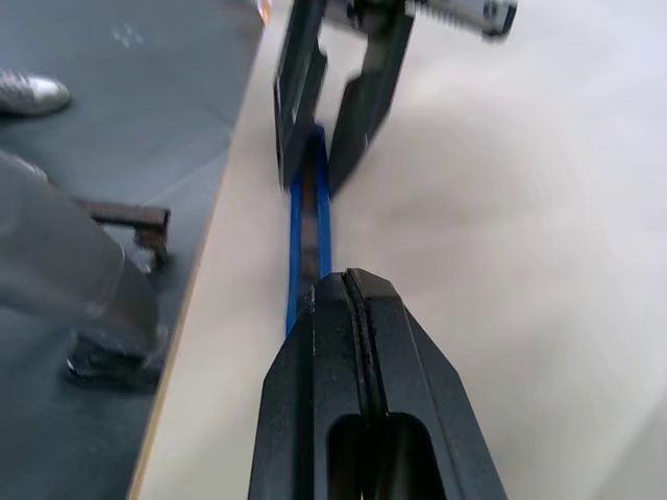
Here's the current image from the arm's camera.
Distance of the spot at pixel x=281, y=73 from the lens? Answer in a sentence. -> It's about 13.8 centimeters away.
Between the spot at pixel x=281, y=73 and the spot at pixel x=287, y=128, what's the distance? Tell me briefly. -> Straight line: 1.8 centimeters.
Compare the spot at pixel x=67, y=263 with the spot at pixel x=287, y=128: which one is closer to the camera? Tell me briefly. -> the spot at pixel x=287, y=128
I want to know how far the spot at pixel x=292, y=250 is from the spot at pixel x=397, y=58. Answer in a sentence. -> That's roughly 7.7 centimeters.
